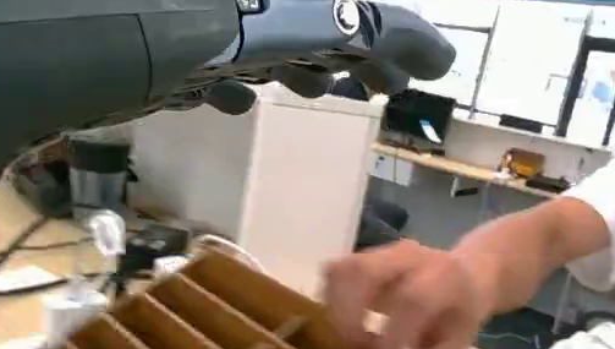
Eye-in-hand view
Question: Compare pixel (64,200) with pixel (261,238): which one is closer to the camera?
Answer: Pixel (261,238).

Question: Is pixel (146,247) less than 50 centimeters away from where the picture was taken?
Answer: No.

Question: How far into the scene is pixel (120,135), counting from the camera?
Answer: Roughly 76.1 centimeters.

